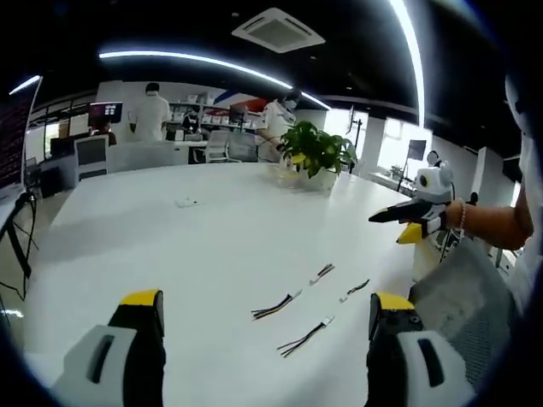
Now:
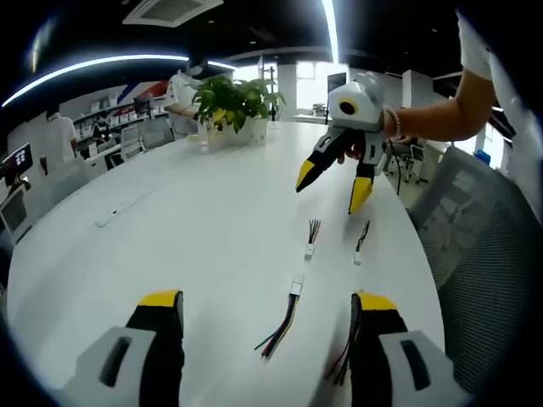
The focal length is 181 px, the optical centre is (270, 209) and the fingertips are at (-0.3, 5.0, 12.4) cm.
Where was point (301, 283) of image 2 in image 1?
[298, 292]
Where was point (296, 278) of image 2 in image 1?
[296, 288]
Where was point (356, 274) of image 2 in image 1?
[337, 306]
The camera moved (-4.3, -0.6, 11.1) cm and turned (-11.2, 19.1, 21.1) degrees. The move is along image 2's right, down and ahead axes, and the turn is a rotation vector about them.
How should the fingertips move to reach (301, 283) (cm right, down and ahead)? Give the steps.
Match in image 1: (298, 292)
Lens distortion: too large to triangulate
Depth ≈ 17.6 cm
Right of the camera ≈ 3.3 cm
Down from the camera ≈ 7.7 cm
Offset = (right, down, depth) − fingertips = (3.3, 7.7, 17.6) − (-0.3, 5.0, 12.4) = (3.6, 2.7, 5.2) cm
Would the fingertips close on that exact spot? no
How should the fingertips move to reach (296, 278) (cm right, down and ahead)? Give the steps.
Match in image 1: (296, 288)
Lens distortion: too large to triangulate
Depth ≈ 18.2 cm
Right of the camera ≈ 2.8 cm
Down from the camera ≈ 7.3 cm
Offset = (right, down, depth) − fingertips = (2.8, 7.3, 18.2) − (-0.3, 5.0, 12.4) = (3.1, 2.3, 5.8) cm
Would the fingertips close on that exact spot? no
